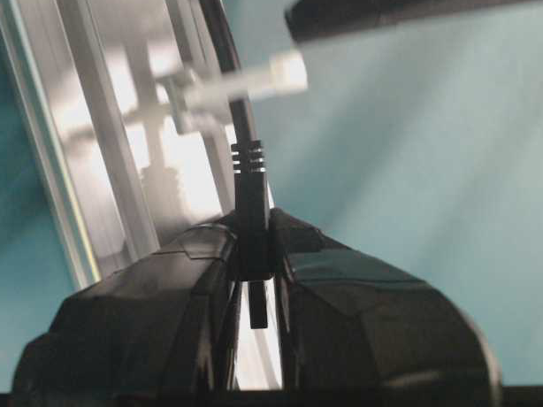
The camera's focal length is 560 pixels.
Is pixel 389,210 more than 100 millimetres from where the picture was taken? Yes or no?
yes
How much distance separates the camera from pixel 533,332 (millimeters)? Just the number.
307
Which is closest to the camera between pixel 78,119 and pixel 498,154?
pixel 78,119
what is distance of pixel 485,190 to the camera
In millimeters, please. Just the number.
282
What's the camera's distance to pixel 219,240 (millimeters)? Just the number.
117
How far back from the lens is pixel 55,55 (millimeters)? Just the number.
137
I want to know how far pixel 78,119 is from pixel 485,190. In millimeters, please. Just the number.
211
